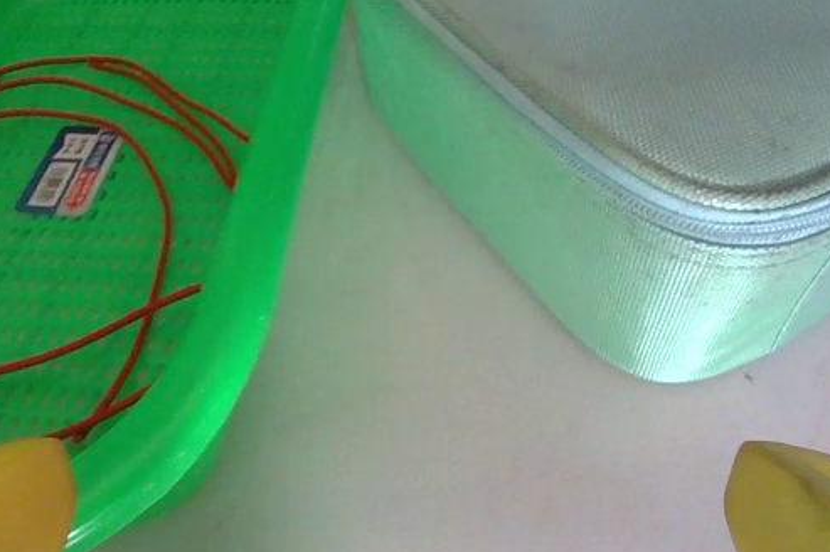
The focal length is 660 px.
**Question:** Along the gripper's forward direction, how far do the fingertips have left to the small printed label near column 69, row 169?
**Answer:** 0.213 meters

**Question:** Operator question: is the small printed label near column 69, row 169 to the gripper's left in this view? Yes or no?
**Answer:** Yes

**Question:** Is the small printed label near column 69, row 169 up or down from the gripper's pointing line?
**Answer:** Down

